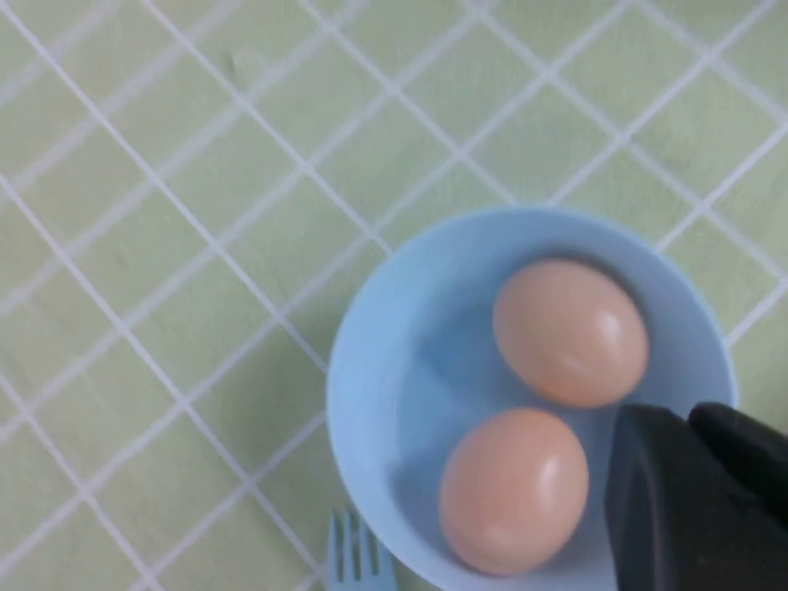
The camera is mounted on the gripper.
the egg width (real) (centimetres): 5
the bowl camera distance (centimetres): 26
true distance the bowl at (369, 368) to the egg at (570, 331) (centimetres): 7
